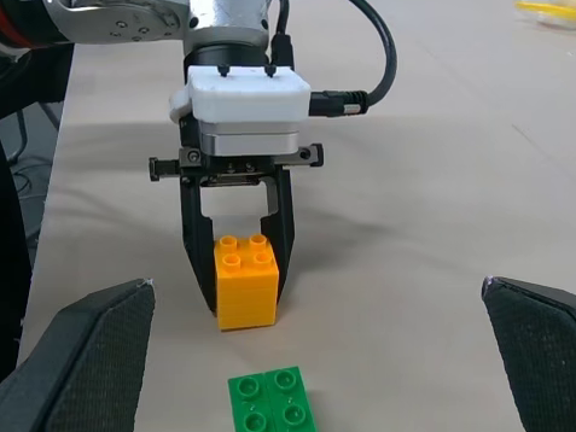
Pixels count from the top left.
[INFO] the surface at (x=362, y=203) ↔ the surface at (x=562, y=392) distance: 0.249 meters
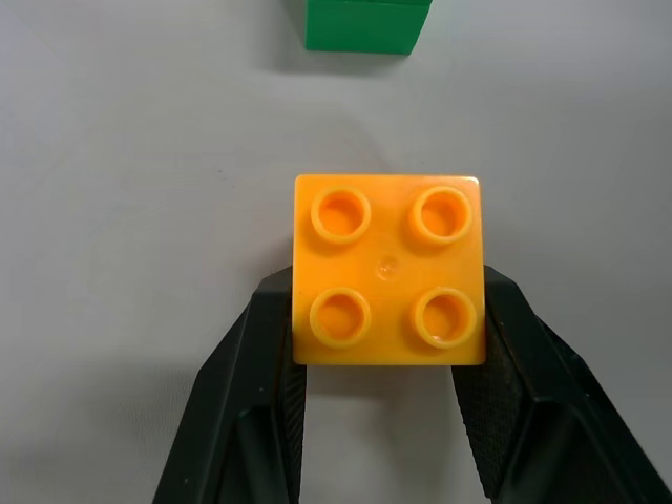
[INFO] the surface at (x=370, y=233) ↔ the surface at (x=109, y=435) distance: 0.074 meters
